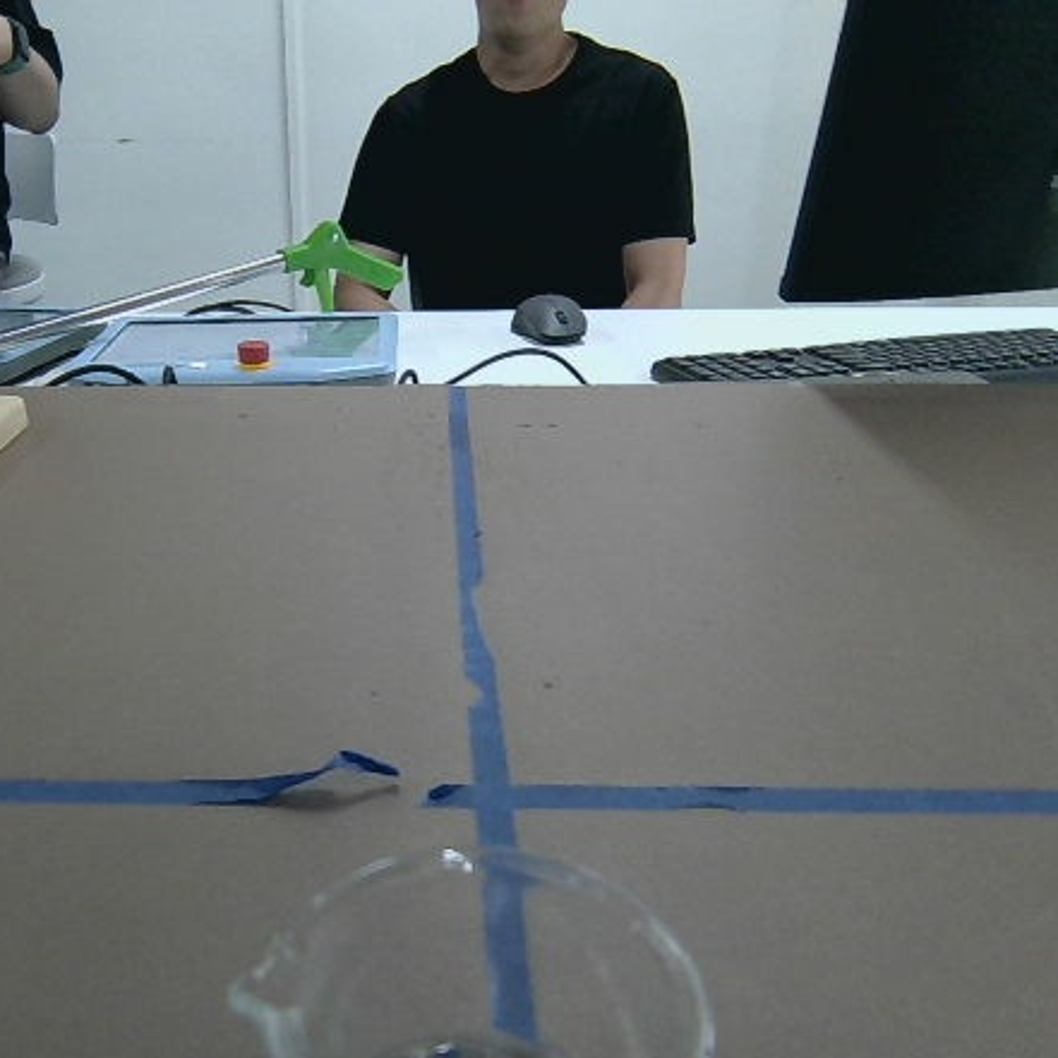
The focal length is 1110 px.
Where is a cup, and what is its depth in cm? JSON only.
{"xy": [485, 996], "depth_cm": 23.3}
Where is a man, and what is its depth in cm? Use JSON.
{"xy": [524, 173], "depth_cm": 154.3}
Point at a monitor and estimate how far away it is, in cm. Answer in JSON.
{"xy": [977, 145], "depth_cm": 67.2}
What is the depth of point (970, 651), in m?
0.37
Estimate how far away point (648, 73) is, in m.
1.53
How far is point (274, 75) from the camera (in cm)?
233.5
